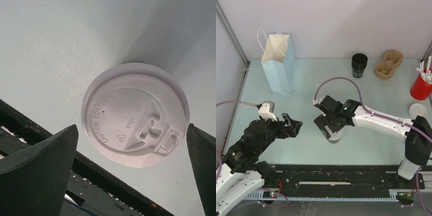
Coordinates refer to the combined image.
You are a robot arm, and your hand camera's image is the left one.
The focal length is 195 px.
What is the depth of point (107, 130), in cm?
15.6
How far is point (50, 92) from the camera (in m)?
0.25
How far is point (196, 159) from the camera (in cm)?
12.8
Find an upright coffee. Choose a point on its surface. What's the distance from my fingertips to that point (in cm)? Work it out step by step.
Where the fingertips would meet: pixel (131, 130), depth: about 14.9 cm
Upright coffee: pixel (135, 120), depth: about 15.3 cm
Ahead = object depth - fingertip depth = 15.3 - 14.9 = 0.4 cm
Right of the fingertips: about 0.3 cm
Down from the fingertips: about -0.7 cm
Distance = sqrt(ahead^2 + right^2 + down^2) = sqrt(0.4^2 + 0.3^2 + (-0.7)^2) = 0.9 cm
